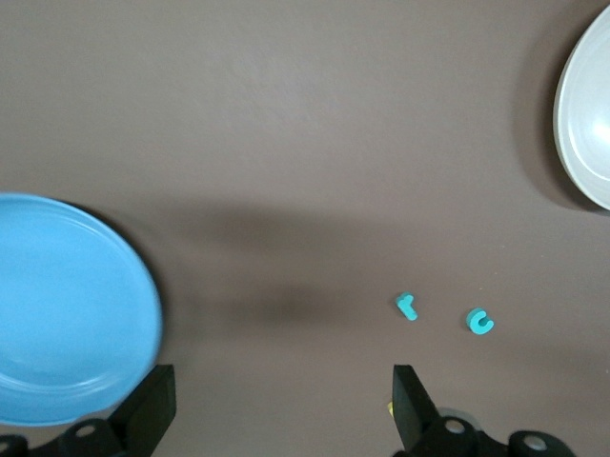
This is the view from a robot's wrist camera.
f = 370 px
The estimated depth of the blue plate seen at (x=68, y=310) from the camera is 319 mm.
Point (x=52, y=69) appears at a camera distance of 280 mm.
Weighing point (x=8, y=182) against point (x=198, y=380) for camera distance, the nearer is point (x=8, y=182).
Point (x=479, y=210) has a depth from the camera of 342 mm.
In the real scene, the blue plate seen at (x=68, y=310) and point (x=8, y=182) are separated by 116 mm, point to point.
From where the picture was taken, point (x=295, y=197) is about 322 mm away.
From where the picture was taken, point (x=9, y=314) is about 315 mm away.
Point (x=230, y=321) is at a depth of 341 mm.
